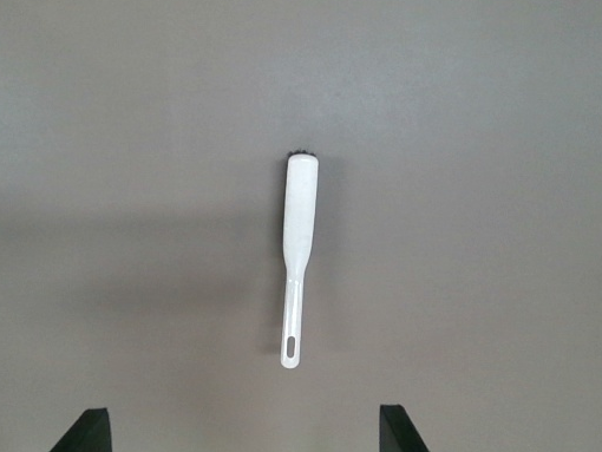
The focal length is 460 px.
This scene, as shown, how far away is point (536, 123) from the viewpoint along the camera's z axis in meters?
0.628

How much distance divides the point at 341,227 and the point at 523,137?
0.883 feet

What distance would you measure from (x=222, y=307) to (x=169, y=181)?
0.644 feet

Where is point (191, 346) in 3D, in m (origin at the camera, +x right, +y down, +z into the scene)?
(-0.164, 0.181, 0.670)

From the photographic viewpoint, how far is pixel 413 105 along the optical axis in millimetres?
617

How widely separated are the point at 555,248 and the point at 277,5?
50.3 cm

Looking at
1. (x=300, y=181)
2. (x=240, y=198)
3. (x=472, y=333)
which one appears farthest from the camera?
(x=472, y=333)

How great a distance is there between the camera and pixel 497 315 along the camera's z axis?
67.8 centimetres

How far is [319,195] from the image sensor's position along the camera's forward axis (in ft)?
2.083

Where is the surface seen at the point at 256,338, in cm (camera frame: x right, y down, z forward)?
(-6.6, 16.7, 67.1)

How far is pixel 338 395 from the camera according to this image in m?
0.693

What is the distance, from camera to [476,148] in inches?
24.85

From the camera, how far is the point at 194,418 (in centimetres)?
69.2

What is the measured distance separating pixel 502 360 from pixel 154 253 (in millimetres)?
540

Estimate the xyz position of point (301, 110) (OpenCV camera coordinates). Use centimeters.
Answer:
(0.0, -15.2, 61.3)

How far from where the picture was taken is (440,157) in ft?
2.072

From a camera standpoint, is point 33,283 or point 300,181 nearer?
point 300,181

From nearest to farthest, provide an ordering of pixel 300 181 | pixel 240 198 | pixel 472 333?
pixel 300 181, pixel 240 198, pixel 472 333

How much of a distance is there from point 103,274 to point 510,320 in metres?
0.599

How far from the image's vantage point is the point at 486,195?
2.112 ft

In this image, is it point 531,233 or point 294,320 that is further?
point 531,233

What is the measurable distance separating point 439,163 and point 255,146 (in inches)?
9.84
